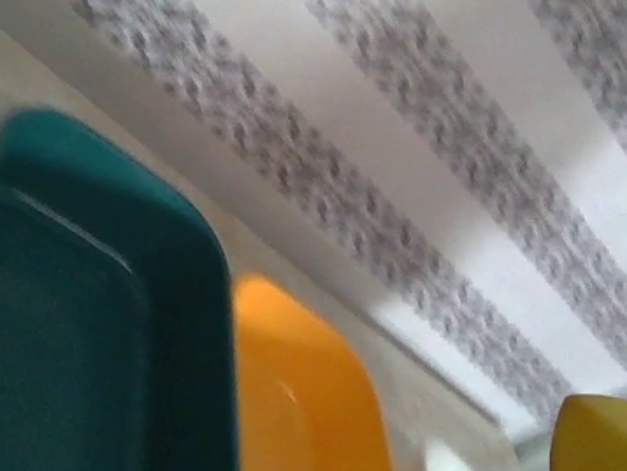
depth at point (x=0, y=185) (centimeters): 37.6
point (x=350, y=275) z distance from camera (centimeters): 73.4
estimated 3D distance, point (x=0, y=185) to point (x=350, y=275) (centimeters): 42.2
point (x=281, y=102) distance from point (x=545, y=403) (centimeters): 59.0
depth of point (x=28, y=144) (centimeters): 36.1
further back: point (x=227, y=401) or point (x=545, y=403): point (x=545, y=403)
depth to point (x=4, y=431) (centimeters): 31.6
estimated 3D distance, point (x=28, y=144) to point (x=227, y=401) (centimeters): 17.2
